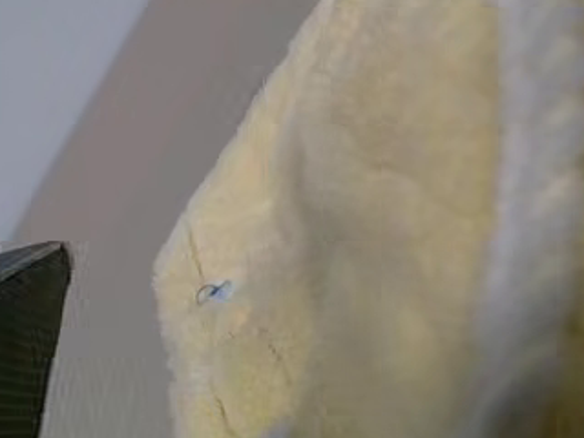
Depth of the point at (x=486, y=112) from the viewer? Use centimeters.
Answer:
That's 6.0 centimeters.
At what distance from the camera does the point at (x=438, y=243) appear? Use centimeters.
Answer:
That's 6.1 centimeters.
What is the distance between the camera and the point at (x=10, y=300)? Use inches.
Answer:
Its depth is about 3.1 inches.
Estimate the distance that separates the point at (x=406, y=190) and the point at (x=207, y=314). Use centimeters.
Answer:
Straight line: 7.6 centimeters.
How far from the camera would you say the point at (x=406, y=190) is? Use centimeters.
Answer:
6.4 centimeters or so.
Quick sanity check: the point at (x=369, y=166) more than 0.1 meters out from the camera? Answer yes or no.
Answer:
No.
